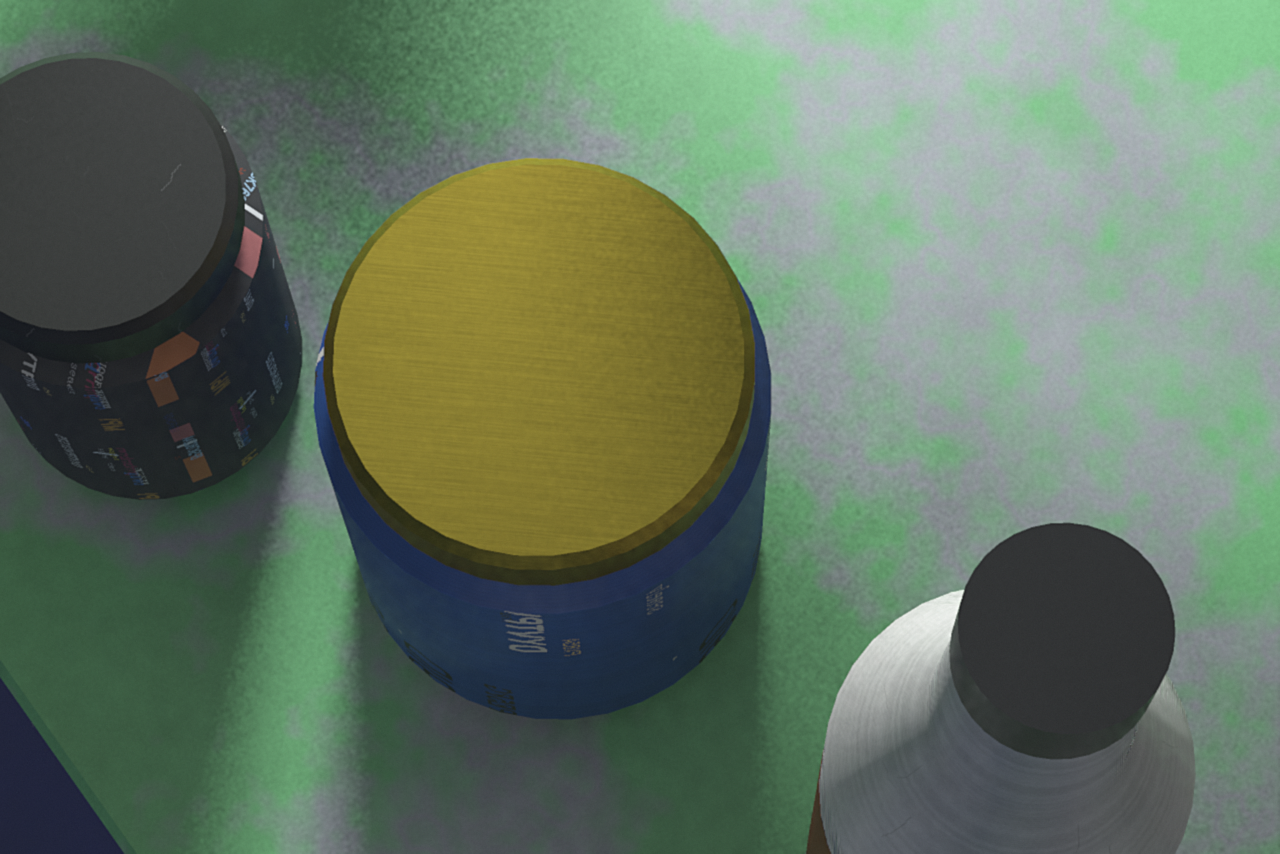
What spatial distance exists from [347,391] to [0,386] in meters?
0.10

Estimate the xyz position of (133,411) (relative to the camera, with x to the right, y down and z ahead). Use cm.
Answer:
(-9.5, -0.3, 69.6)

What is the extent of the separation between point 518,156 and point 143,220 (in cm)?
13.0

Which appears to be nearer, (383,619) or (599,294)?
(599,294)

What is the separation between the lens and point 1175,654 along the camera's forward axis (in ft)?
2.45

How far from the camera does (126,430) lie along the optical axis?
70.6cm

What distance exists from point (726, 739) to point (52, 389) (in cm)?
15.5

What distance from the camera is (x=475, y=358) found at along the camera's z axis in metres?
0.65

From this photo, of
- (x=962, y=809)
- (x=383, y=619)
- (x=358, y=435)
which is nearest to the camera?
(x=962, y=809)

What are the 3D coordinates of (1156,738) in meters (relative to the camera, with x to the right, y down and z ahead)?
(0.080, 0.048, 0.575)

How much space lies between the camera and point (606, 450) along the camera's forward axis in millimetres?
643

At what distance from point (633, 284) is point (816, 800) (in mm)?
96

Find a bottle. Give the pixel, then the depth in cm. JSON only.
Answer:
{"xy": [1016, 714], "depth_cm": 50.8}

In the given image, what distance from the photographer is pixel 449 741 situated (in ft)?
2.44

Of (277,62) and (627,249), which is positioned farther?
(277,62)

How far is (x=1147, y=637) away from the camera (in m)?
0.51

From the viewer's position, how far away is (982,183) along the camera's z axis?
0.78m

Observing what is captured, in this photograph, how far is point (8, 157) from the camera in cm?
67.2
